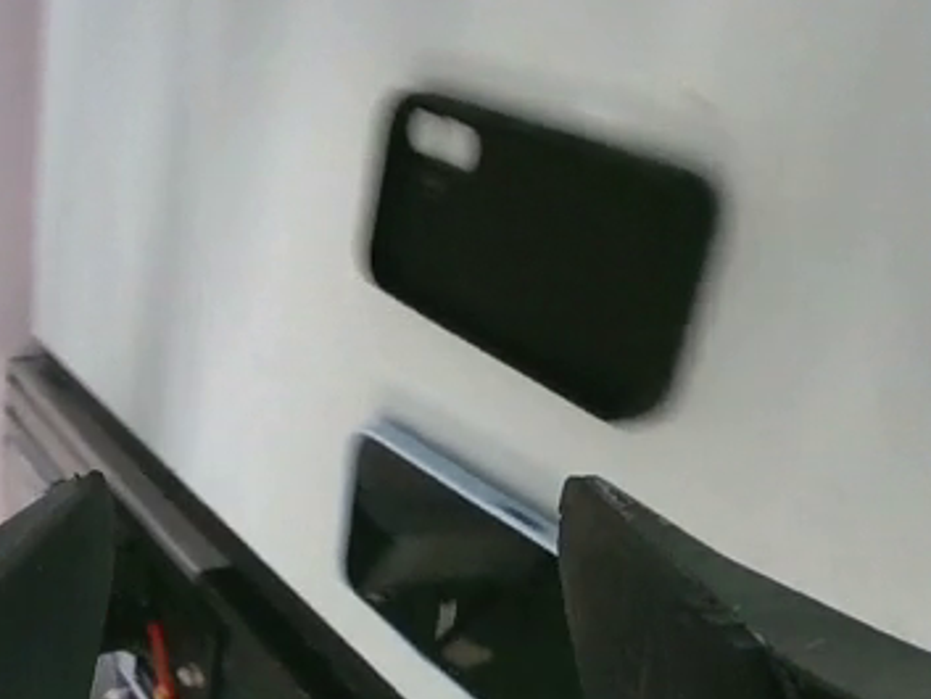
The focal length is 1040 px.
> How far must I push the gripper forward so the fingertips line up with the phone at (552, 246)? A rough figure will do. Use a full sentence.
The approach-axis offset between the TCP and the phone at (552, 246) is 0.15 meters.
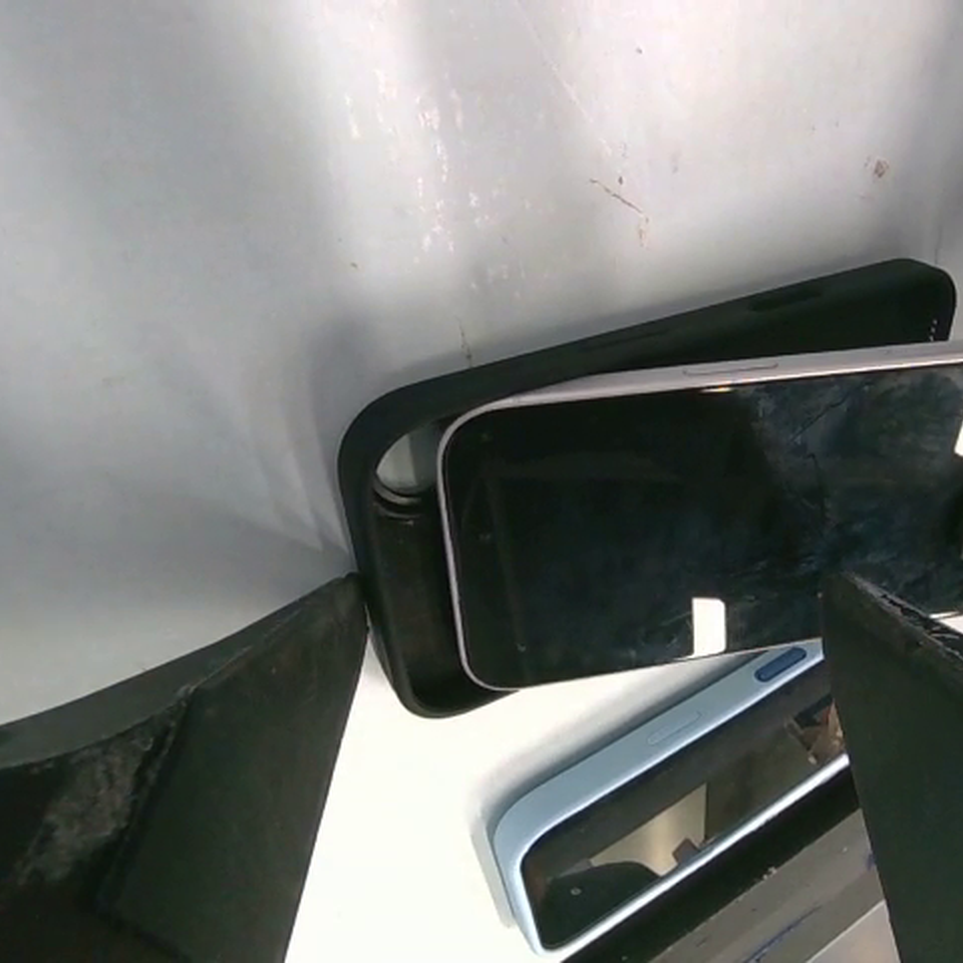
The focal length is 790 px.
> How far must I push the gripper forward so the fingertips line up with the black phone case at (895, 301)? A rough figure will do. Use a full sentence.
The approach-axis offset between the TCP and the black phone case at (895, 301) is 0.07 meters.
